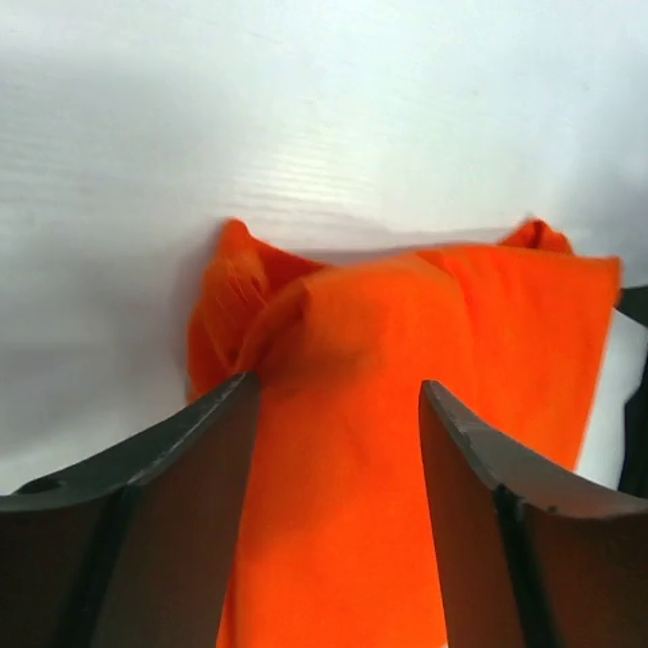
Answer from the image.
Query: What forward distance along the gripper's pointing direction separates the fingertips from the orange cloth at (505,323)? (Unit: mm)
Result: approx. 71 millimetres
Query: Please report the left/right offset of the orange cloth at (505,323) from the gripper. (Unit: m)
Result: right: 0.071 metres
